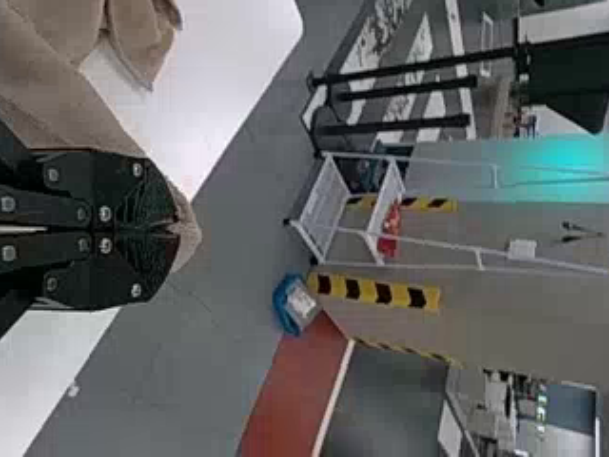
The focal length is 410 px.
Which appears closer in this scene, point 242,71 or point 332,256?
point 242,71

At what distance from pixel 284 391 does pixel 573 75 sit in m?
2.20

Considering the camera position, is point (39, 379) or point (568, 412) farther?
point (568, 412)

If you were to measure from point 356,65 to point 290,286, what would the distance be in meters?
1.69

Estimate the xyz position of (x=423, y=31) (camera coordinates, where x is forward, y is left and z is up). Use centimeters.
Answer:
(417.8, -122.1, 202.4)

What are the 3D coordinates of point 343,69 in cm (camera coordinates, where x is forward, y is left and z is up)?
(278.3, -26.4, 107.8)

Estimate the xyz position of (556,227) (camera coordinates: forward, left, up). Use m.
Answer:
(2.049, -1.280, 0.005)

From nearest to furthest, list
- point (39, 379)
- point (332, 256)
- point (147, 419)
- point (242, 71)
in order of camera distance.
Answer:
point (39, 379), point (242, 71), point (147, 419), point (332, 256)

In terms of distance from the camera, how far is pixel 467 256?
2.15 m

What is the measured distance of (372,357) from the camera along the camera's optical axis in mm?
3532

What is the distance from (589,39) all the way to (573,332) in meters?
1.33

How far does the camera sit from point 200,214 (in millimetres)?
1777

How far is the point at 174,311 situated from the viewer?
1.68 meters

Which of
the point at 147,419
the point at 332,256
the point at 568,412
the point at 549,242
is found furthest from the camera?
the point at 568,412

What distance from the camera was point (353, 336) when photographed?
9.874 feet

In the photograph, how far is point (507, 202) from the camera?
2.27 metres

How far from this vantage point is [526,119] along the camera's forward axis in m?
10.80

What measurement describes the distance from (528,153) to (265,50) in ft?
7.29

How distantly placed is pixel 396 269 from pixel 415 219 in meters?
0.37

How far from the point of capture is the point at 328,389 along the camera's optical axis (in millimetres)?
2892

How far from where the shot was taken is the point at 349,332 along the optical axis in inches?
116.47

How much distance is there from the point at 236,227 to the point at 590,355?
1.86m

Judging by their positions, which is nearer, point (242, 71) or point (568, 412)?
point (242, 71)
